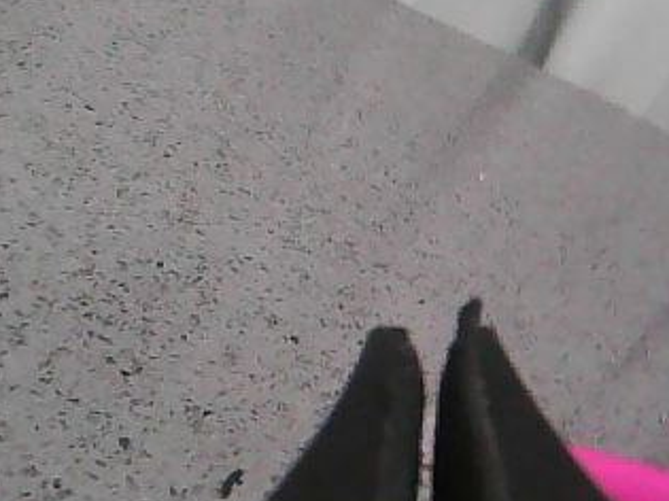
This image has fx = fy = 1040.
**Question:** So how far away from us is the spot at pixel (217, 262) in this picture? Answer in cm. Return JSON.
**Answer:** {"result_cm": 33.6}

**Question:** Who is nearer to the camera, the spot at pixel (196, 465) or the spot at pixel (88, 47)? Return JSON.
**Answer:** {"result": "spot at pixel (196, 465)"}

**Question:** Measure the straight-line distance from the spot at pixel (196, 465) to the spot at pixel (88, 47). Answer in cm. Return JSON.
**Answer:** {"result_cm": 19.5}

